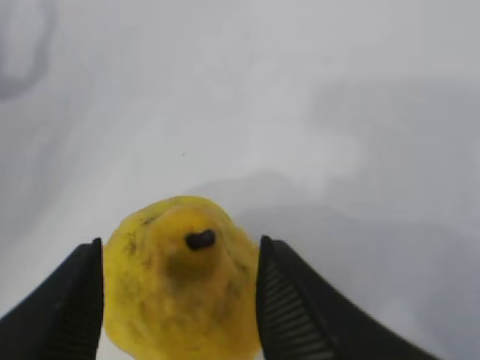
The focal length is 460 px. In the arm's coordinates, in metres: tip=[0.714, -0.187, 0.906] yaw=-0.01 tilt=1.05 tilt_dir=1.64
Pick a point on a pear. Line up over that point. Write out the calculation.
Pear: at (182, 294)
Going straight down, the gripper lands at: (191, 315)
Gap right in the image ≈ -0.002 m
Gap up in the image ≈ 0.005 m
Image right, in the arm's axes = (cos(yaw), sin(yaw)) = (cos(-0.01), sin(-0.01)) = (1.000, -0.010)
Image up, in the arm's axes = (-sin(yaw), cos(yaw)) = (0.010, 1.000)
Move = gap right * image right + gap up * image up = -0.002 * (1.000, -0.010) + 0.005 * (0.010, 1.000) = (-0.002, 0.005) m
New position = tip + move = (0.714, -0.187) + (-0.002, 0.005) = (0.712, -0.182) m
Length of the move = sqrt((-0.002)^2 + 0.005^2) = 0.005 m
Already lined up (within 0.02 m)? 0.005 < 0.02, so yes
